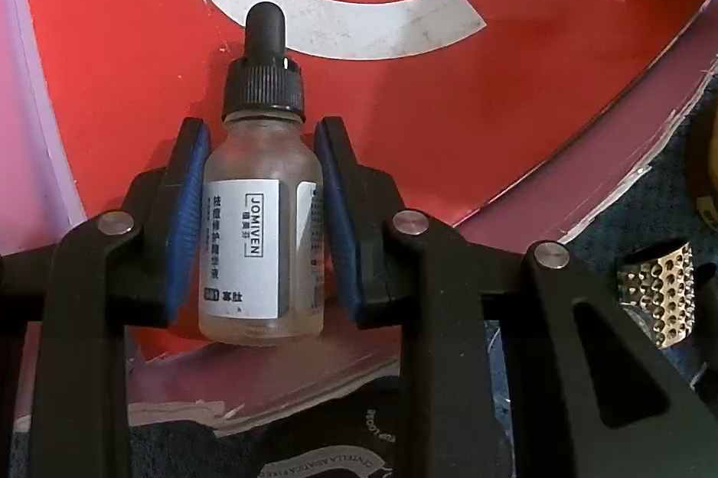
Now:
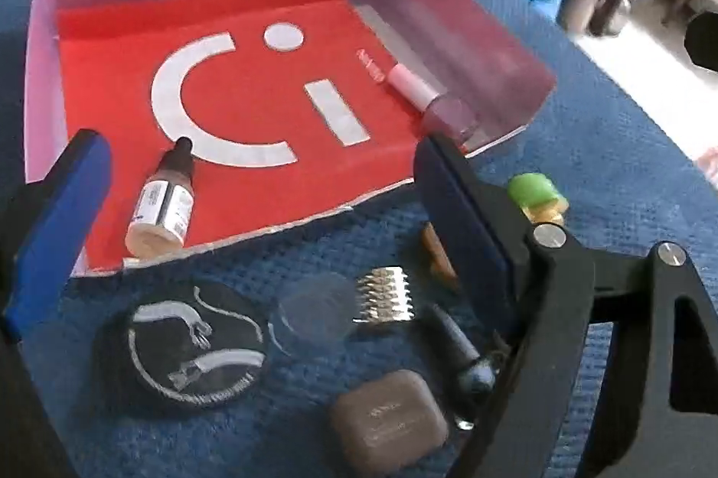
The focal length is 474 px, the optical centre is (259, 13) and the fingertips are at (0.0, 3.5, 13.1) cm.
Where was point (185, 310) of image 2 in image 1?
[354, 455]
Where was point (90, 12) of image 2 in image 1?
out of view
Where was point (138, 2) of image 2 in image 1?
out of view
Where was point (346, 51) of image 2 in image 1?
out of view
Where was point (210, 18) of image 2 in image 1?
out of view
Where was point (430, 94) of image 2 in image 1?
out of view
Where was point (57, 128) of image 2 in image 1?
[21, 39]
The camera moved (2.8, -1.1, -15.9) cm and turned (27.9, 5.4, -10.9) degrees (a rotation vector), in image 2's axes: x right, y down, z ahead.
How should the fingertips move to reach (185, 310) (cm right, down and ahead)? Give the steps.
In image 1: (354, 455)
Lens distortion: too large to triangulate
Depth ≈ 17.4 cm
Right of the camera ≈ -3.2 cm
Down from the camera ≈ 12.9 cm
Offset = (right, down, depth) - fingertips = (-3.2, 12.9, 17.4) - (0.0, 3.5, 13.1) = (-3.2, 9.4, 4.3) cm
Between the fingers? no
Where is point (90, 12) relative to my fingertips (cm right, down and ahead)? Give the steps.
In image 1: out of view, so can't triangulate
Depth ≈ 34.9 cm
Right of the camera ≈ -13.0 cm
Down from the camera ≈ -0.1 cm
Offset = (right, down, depth) - fingertips = (-13.0, -0.1, 34.9) - (0.0, 3.5, 13.1) = (-13.0, -3.6, 21.8) cm
Between the fingers? no
